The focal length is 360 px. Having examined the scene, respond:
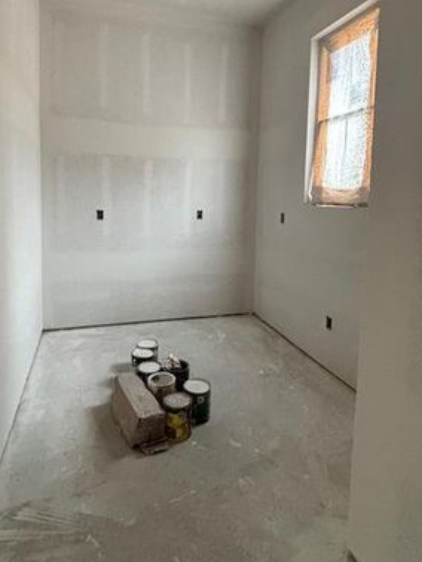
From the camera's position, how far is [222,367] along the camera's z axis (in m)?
2.91

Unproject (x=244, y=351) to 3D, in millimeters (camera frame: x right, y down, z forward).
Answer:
(270, 547, 3198)

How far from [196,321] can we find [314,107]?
229cm

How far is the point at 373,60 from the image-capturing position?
89.6 inches

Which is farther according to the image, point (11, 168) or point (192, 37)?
point (192, 37)

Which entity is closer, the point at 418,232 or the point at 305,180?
the point at 418,232

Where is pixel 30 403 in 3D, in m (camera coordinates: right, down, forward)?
(-1.13, 0.73, 2.35)

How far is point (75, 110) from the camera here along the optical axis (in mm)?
2989

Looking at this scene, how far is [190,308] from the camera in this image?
384 cm

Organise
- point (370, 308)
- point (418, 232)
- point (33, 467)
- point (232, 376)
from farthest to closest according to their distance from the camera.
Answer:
point (232, 376), point (33, 467), point (370, 308), point (418, 232)

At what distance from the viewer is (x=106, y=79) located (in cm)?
300

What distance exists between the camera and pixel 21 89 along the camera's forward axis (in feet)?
6.90

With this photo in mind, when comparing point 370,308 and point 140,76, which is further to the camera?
point 140,76

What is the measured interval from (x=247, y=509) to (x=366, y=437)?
645 mm

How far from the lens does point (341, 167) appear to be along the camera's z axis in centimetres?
266

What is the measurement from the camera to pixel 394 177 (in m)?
1.14

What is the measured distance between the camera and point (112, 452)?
200 centimetres

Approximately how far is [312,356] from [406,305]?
2039 mm

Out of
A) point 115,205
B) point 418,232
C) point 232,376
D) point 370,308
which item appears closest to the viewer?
point 418,232

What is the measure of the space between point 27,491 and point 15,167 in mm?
1650

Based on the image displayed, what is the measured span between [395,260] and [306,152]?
2.05 m

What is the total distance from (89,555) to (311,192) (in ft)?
8.64

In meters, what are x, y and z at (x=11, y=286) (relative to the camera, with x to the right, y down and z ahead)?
(-1.12, 0.01, 1.99)
